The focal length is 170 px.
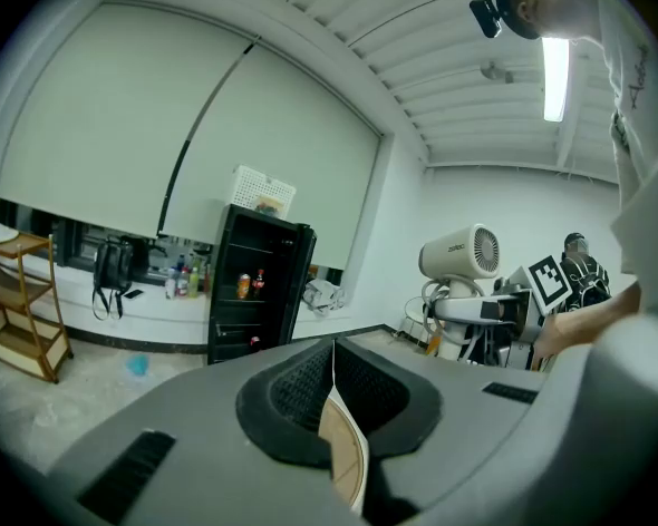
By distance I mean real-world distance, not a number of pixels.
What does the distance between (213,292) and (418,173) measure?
9.568ft

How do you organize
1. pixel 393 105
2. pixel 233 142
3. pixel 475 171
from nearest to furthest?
pixel 233 142 → pixel 393 105 → pixel 475 171

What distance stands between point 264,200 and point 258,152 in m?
0.676

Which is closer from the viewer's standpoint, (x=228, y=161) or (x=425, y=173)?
(x=228, y=161)

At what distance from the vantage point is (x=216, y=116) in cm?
83.7

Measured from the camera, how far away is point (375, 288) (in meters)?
2.119

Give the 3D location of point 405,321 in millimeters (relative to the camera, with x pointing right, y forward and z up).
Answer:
(1147, 2353, -897)

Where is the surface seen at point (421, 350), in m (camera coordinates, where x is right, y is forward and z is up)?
(1.237, 1.987, -1.207)

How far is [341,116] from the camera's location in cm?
144.7

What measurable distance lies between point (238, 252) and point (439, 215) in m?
2.616

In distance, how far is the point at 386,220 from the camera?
194.6 centimetres

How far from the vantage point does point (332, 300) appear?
5.470 ft

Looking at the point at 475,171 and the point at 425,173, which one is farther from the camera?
the point at 425,173

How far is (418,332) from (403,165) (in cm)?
237.3

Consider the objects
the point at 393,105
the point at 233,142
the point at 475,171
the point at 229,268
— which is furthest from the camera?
the point at 475,171

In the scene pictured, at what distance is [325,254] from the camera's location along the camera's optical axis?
1763 millimetres

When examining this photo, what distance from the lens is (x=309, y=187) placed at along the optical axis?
4.800ft

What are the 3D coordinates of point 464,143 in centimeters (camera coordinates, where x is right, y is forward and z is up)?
(194.7, 167.0, 170.8)

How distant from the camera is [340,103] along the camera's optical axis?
1.386 metres

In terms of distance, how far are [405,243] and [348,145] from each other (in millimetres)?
1556

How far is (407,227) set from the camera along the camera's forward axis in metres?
2.297

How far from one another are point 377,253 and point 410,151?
1.626 metres
